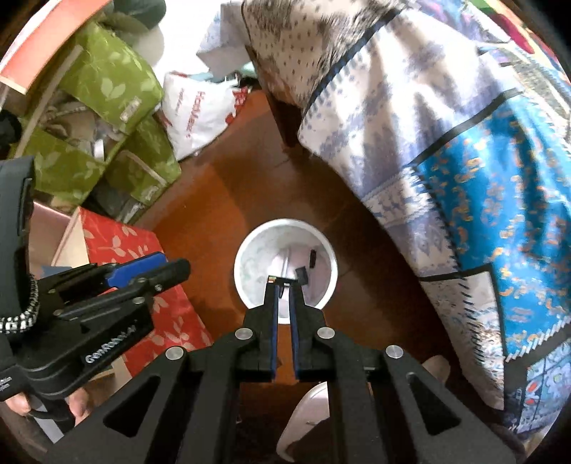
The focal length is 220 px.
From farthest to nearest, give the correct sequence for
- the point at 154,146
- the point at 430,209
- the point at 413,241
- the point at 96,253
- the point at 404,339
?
1. the point at 154,146
2. the point at 404,339
3. the point at 96,253
4. the point at 413,241
5. the point at 430,209

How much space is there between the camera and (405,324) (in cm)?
47.2

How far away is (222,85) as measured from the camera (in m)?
0.596

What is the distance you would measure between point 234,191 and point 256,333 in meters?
0.615

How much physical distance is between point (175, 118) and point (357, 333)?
84.9 cm

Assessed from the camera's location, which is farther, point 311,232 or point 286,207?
point 286,207

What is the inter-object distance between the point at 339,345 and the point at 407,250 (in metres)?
0.191

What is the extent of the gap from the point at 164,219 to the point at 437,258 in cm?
76.9

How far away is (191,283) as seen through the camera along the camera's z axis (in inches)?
24.67

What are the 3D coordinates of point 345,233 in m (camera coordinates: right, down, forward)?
(0.176, -0.007, 0.558)

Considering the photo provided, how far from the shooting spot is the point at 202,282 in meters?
0.618

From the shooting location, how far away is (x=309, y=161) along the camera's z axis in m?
0.623

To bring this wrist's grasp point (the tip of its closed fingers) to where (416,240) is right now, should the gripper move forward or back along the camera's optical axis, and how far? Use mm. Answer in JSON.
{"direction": "forward", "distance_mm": 66}

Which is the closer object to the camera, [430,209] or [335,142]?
[430,209]

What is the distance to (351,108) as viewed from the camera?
17.1cm

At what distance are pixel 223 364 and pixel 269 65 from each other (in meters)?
0.354

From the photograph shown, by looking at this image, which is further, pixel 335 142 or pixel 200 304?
pixel 200 304

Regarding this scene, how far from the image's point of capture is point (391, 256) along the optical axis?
1.702ft

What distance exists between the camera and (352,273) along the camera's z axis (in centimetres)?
53.4

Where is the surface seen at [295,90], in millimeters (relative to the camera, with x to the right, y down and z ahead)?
(21, -185, 234)

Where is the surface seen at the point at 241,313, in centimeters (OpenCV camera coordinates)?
(-10.1, 21.3, 57.4)

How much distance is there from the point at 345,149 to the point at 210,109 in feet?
2.003

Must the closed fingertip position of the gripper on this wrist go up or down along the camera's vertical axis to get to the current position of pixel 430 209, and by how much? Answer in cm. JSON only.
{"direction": "up", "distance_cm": 6.2}

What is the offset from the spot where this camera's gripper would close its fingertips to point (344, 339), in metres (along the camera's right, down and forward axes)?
(0.023, 0.001, -0.058)

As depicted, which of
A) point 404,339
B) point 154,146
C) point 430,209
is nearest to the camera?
point 430,209

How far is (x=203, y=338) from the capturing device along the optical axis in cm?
53.7

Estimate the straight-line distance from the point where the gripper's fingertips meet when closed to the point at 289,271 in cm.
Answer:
41.5
